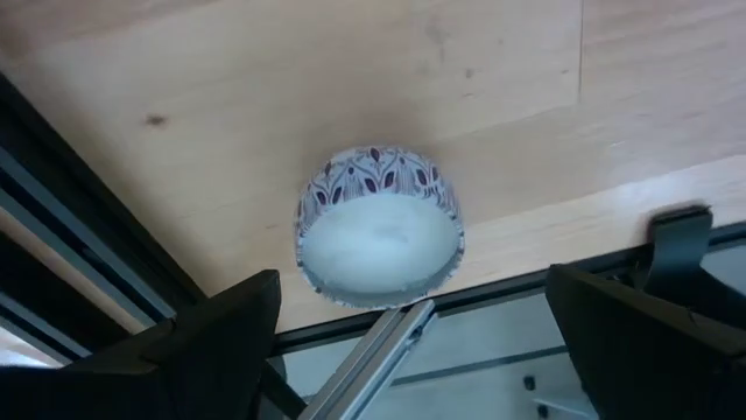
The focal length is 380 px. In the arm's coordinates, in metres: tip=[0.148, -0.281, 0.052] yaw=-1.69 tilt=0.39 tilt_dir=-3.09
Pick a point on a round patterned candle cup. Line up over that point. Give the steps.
Round patterned candle cup: at (379, 226)
Going straight down, the gripper lands at: (401, 220)
Error right in the image: about -0.007 m
Error up in the image: about -0.002 m
Image right, in the arm's axes = (cos(yaw), sin(yaw)) = (cos(-1.69), sin(-1.69)) = (-0.119, -0.993)
Image up, in the arm's axes = (-sin(yaw), cos(yaw)) = (0.993, -0.119)
Move = error right * image right + error up * image up = -0.007 * (-0.119, -0.993) + (-0.002) * (0.993, -0.119) = (-0.001, 0.007) m
New position = tip + move = (0.148, -0.281) + (-0.001, 0.007) = (0.147, -0.274) m
Distance to move = sqrt((-0.001)^2 + 0.007^2) = 0.007 m
Lined up to begin with (within 0.02 m)? 0.007 < 0.02, so yes
